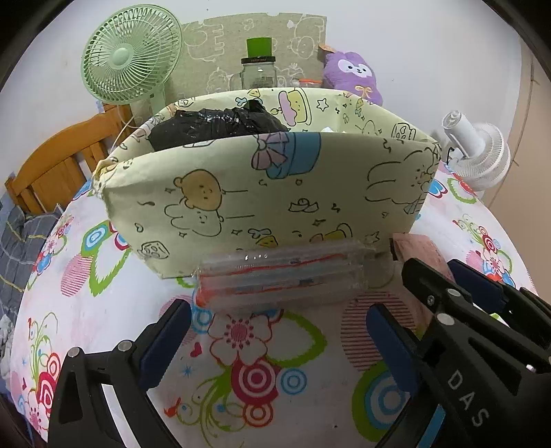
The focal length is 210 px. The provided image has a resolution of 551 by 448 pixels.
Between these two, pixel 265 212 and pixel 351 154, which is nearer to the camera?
pixel 351 154

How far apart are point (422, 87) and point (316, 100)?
24.69 inches

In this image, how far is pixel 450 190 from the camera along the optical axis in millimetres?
226

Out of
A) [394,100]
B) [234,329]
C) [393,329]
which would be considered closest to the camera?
[393,329]

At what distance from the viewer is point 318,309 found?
0.132 m

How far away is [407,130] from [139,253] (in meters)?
0.195

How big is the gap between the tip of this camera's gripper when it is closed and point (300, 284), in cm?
1.6

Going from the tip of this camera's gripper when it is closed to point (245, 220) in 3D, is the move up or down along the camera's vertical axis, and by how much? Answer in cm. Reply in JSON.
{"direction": "up", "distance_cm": 4.5}

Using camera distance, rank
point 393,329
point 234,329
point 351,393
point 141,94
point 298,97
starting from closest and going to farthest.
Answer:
point 393,329, point 351,393, point 234,329, point 298,97, point 141,94

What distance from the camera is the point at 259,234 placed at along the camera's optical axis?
11.4 centimetres

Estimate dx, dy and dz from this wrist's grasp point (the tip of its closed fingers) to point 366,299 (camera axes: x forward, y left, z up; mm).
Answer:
(4, -62, -6)

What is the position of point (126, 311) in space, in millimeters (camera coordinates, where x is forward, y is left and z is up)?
(128, 118, -55)

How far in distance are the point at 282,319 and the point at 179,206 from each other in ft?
0.297

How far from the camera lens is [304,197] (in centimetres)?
9.7

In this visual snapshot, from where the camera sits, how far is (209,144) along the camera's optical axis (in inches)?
2.92

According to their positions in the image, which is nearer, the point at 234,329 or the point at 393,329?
the point at 393,329

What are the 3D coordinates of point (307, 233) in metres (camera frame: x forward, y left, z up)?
(0.117, -0.017, 0.004)

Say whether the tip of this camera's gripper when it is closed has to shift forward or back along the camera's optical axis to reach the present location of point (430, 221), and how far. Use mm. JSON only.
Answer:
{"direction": "forward", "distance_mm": 53}

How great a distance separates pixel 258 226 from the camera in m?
0.109

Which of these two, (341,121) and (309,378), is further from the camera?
(341,121)

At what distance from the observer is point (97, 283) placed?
0.142 meters

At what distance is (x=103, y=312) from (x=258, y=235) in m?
0.149

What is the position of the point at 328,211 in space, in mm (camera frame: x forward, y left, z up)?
(106, -26, 15)

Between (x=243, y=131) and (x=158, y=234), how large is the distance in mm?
79

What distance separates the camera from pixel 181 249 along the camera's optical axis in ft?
0.385

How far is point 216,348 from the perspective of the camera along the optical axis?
0.378 ft

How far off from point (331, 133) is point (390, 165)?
3.3 centimetres
